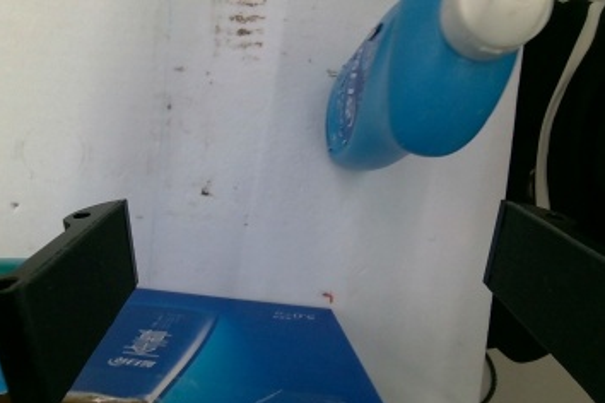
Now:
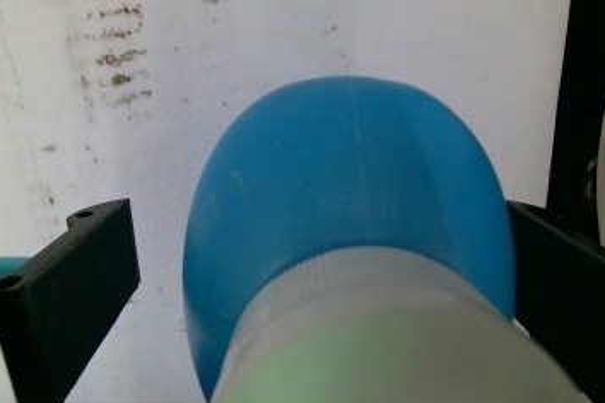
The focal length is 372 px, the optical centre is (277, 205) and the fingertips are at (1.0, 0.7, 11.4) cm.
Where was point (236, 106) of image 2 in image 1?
[317, 64]
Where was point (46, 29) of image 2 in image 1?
out of view
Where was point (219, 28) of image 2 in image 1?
[315, 13]
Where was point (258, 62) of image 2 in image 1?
[337, 38]
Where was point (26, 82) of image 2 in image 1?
[176, 22]
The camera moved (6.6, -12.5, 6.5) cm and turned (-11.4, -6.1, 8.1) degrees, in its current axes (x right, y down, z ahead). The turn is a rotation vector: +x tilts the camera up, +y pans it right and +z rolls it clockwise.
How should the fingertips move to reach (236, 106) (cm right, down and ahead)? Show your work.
Same point in image 1: (317, 64)
Lens distortion: small
Without the rotation = (317, 64) rotated by (11.4, 6.1, -8.1) degrees = (336, -40)
Parallax in y = -40 - 106 = -146 px
Pixels from centre = -40 - 205 = -245 px
Depth = (focal length · move down - pixels from centre · move ahead) / parallax = (372 · (-12.5) - (-245) · 6.5) / (-146) = (-4650 - (-1592.5)) / (-146) = -3057.5 / (-146) = 20.9 cm
Right of the camera = (x - centre x) · depth / focal length = (236 - 277) · 20.9 / 372 = -2.3 cm
Down from the camera = (y - centre y) · depth / focal length = (106 - 205) · 20.9 / 372 = -5.6 cm
From the fingertips = (right, down, depth) - fingertips = (-2.3, -5.6, 20.9) - (1.0, 0.7, 11.4) = (-3.3, -6.3, 9.5) cm
Is that point where the fingertips would close? no
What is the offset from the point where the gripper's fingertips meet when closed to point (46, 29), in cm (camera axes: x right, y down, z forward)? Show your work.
Same point in image 1: out of view, so can't triangulate
Estimated depth ≈ 20.1 cm
Right of the camera = (x - centre x) · depth / focal length = (46 - 277) · 20.1 / 372 = -12.5 cm
Down from the camera = (y - centre y) · depth / focal length = (29 - 205) · 20.1 / 372 = -9.5 cm
From the fingertips = (right, down, depth) - fingertips = (-12.5, -9.5, 20.1) - (1.0, 0.7, 11.4) = (-13.5, -10.2, 8.7) cm
Is that point where the fingertips would close? no
